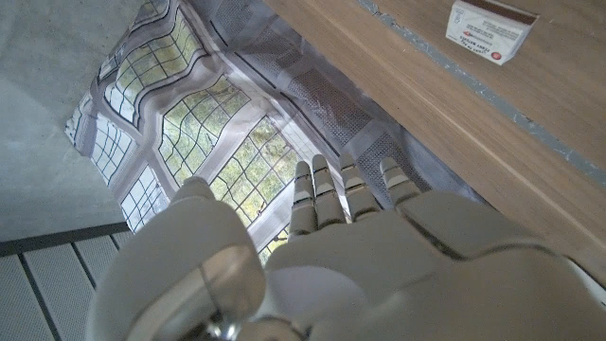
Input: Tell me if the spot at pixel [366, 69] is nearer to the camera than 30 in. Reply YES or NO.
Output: YES
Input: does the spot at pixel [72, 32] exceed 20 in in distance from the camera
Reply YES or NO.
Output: YES
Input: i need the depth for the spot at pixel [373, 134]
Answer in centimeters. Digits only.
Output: 49.1
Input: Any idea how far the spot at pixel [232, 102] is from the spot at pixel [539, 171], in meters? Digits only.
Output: 0.588
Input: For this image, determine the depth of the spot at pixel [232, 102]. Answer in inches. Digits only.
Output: 22.1
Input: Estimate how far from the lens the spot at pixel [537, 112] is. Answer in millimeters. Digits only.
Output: 202
